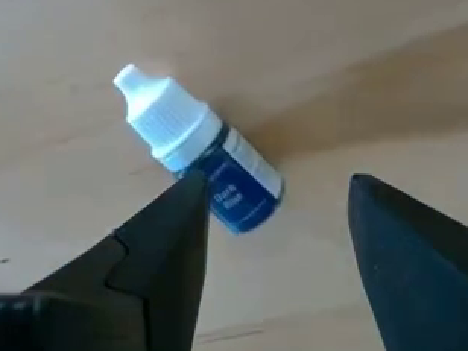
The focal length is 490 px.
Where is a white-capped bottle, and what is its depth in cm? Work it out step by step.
Position in the image: (193, 140)
Edges: (120, 72), (269, 215)
Span in pixels = √((269 − 120)² + (215 − 72)²) = 207 px
Physical span ≈ 5.0 cm
Distance from the camera = focal length × physical span ÷ span in pixels = 490 × 5.0 ÷ 207 = 11.8 cm
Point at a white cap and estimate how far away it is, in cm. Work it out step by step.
Position in the image: (172, 119)
Edges: (121, 71), (202, 153)
Span in pixels = √((202 − 121)² + (153 − 71)²) = 115 px
Physical span ≈ 2.8 cm
Distance from the camera = focal length × physical span ÷ span in pixels = 490 × 2.8 ÷ 115 = 11.9 cm
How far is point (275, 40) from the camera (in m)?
0.113
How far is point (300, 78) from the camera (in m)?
0.117
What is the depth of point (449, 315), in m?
0.067
